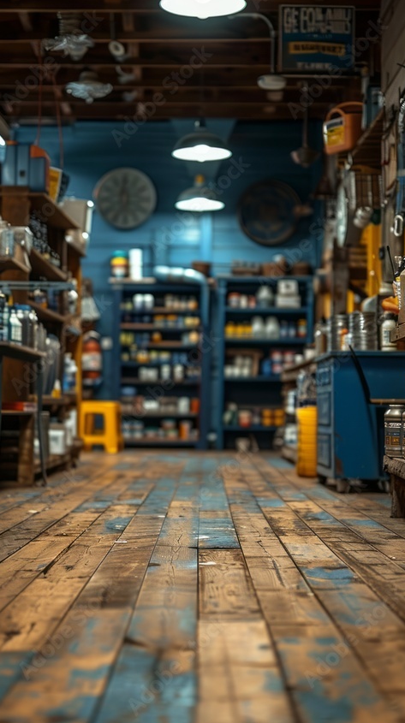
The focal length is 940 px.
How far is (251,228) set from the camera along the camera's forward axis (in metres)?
13.5

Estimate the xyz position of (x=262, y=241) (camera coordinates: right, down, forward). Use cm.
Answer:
(86, -171, 1347)

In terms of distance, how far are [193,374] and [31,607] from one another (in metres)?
10.4

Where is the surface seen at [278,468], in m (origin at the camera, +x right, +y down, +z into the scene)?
(0.74, 1.04, 9.08)

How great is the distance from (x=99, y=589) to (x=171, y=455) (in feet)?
27.7

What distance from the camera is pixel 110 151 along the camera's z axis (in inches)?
536

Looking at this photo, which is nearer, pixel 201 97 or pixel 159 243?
pixel 201 97

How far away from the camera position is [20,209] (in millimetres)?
7560

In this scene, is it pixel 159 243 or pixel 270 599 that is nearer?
pixel 270 599

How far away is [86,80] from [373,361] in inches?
203

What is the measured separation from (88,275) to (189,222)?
1655 mm

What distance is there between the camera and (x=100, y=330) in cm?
1340

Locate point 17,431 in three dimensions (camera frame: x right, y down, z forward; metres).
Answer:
(-1.36, 0.52, 6.91)

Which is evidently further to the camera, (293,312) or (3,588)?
(293,312)

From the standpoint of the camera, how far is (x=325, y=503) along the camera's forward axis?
18.7 feet

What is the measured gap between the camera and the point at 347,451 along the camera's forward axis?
641 cm

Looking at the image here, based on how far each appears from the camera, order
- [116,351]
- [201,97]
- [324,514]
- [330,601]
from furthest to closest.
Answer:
[116,351]
[201,97]
[324,514]
[330,601]

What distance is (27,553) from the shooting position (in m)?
3.73

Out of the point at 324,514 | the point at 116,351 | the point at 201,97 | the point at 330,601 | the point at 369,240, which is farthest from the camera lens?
the point at 116,351

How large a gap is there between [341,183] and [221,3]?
3286 millimetres

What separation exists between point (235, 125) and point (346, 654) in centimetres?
1207

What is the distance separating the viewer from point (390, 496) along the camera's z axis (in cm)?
617

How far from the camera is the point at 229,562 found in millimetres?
3486
